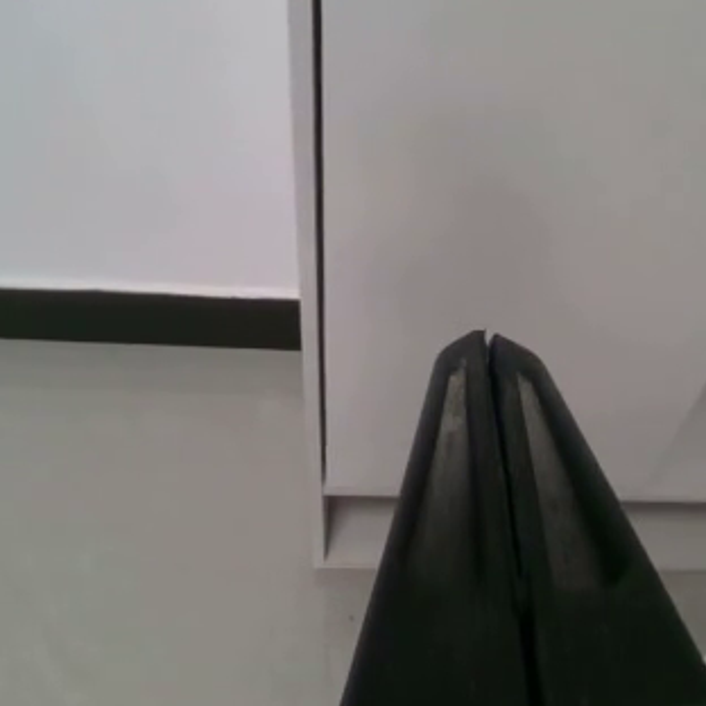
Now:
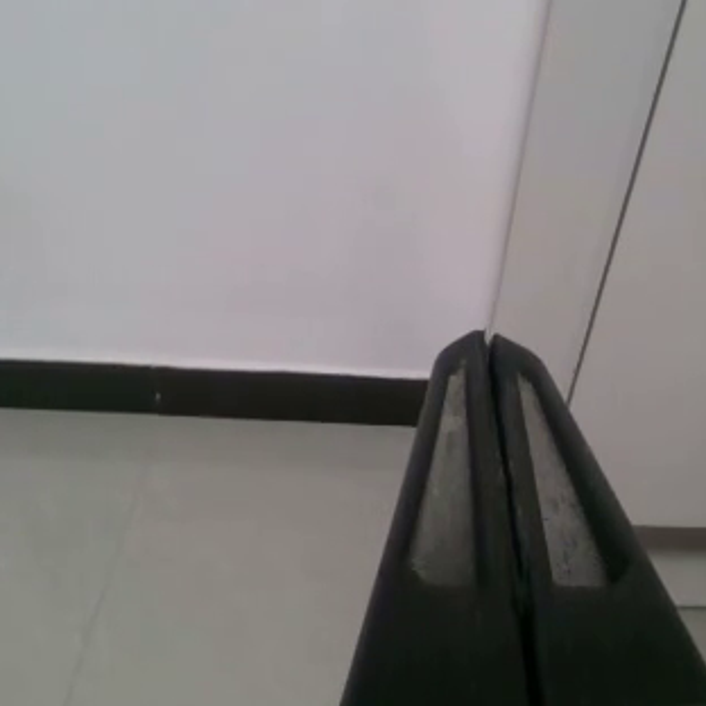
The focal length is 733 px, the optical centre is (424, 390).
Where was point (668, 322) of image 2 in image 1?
[408, 262]
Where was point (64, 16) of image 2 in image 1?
out of view
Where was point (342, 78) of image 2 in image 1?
out of view
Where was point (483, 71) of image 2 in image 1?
out of view
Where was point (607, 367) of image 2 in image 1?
[339, 319]
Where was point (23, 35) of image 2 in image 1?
out of view
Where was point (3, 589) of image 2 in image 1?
out of view
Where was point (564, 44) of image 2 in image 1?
out of view
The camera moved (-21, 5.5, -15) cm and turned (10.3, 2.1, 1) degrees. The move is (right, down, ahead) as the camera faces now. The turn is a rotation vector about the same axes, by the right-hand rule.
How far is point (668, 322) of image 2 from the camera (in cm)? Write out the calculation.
Same point in image 1: (408, 262)
Lens distortion: small
Corrected for the turn = (408, 262) rotated by (-10.3, -2.1, -1) degrees = (380, 395)
Disparity in x = 380 − 668 = -288 px
Pixels from centre = 380 − 424 = -44 px
Depth = (focal length × move right − pixels from centre × move ahead) / disparity = (733 × (-21) − (-44) × (-15)) / (-288) = (-15393 − 660) / (-288) = -16053 / (-288) = 55.7 cm
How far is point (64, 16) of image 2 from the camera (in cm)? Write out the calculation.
Same point in image 1: out of view, so can't triangulate
Depth ≈ 65.8 cm
